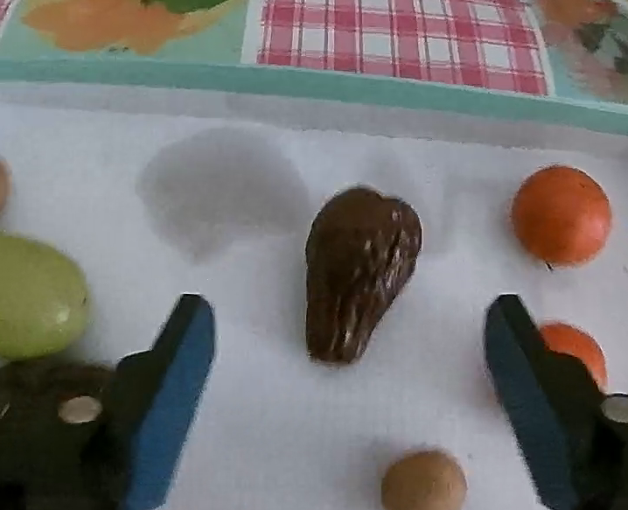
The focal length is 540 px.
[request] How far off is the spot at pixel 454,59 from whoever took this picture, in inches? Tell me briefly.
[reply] The distance between the lens and the spot at pixel 454,59 is 8.0 inches.
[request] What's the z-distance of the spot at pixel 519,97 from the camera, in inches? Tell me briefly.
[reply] The estimated depth of the spot at pixel 519,97 from the camera is 6.6 inches.
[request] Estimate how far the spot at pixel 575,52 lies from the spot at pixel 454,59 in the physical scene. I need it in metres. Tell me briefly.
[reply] Going straight from the spot at pixel 454,59 to the spot at pixel 575,52 covers 0.062 metres.
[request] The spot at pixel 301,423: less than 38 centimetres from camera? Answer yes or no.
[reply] yes
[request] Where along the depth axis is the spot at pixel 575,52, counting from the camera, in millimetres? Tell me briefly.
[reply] The distance from the camera to the spot at pixel 575,52 is 209 millimetres.
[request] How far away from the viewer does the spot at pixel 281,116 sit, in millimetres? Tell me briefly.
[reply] The camera sees the spot at pixel 281,116 at a depth of 184 millimetres.
